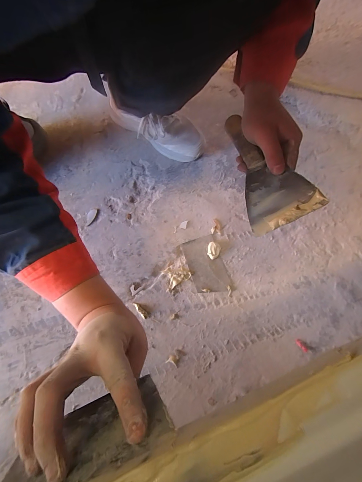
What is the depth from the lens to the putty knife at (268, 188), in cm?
32.6
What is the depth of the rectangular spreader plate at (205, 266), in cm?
48.3
